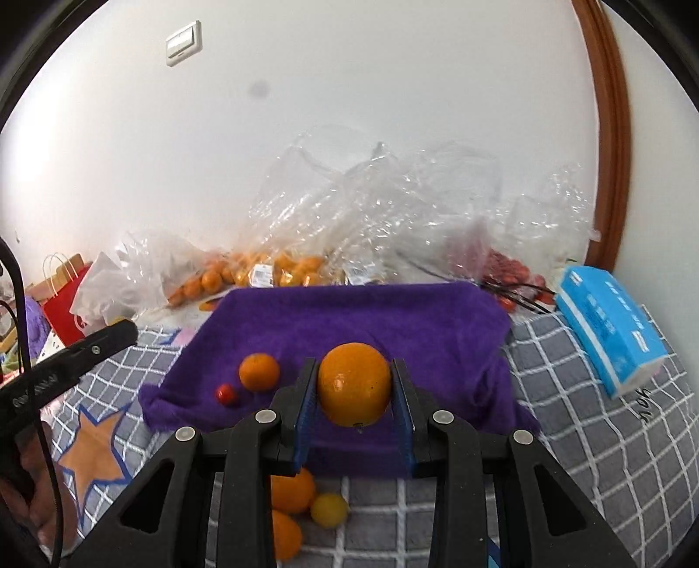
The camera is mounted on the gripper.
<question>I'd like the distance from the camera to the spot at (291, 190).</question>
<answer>14.4 in</answer>
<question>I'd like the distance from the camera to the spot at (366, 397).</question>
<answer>3.8 in</answer>
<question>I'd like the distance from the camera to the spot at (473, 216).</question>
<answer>10.4 in</answer>
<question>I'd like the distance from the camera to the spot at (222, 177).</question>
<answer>16.7 in</answer>
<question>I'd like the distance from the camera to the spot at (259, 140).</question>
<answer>15.2 in</answer>
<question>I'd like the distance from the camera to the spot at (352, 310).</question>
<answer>13.1 in</answer>
